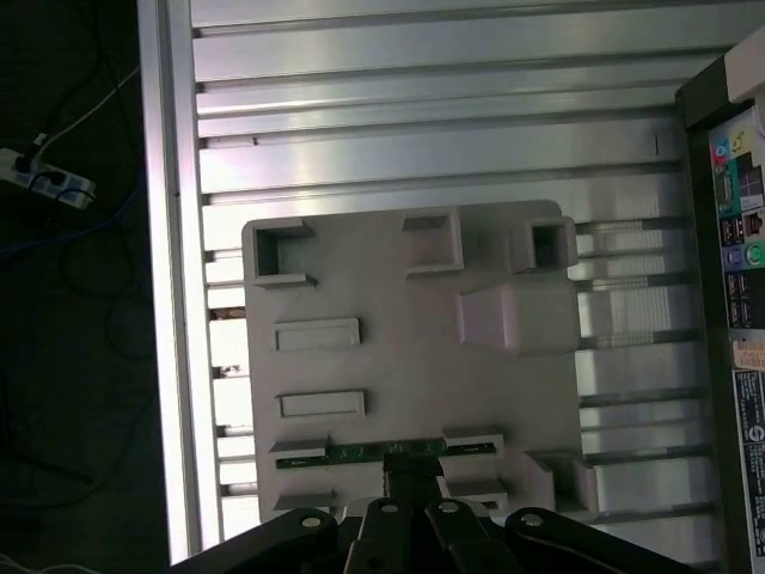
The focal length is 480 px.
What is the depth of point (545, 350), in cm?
18.1
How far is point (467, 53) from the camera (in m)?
0.33
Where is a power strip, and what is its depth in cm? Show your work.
Location: (73, 182)
Edge pixels: (38, 192), (49, 165)
Span in pixels = √((49 − 38)² + (192 − 165)²) = 29 px
Actual span ≈ 6.9 cm
Distance = focal length × actual span ÷ span in pixels = 480 × 6.9 ÷ 29 = 114.2 cm
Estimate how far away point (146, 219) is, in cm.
115.1
